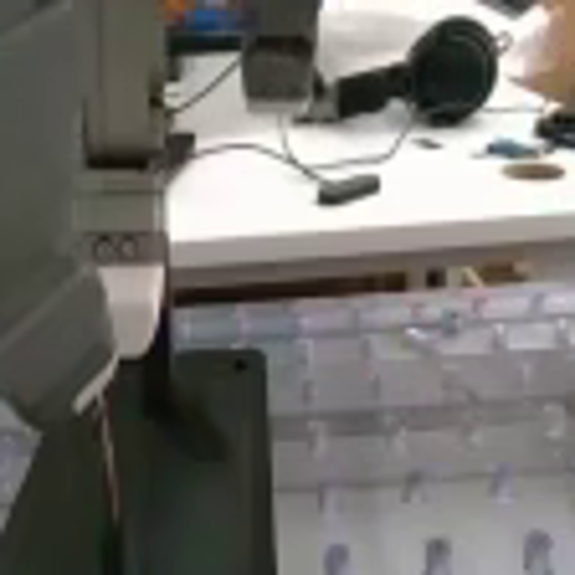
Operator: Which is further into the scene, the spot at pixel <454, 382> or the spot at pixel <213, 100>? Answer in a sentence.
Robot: I'd go with the spot at pixel <213, 100>.
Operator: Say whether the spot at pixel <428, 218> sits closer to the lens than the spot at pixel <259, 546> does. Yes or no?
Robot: No.
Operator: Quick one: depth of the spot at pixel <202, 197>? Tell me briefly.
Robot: About 26.5 inches.
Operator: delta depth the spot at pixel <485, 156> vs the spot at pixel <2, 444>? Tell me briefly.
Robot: Approximately 20.4 inches.
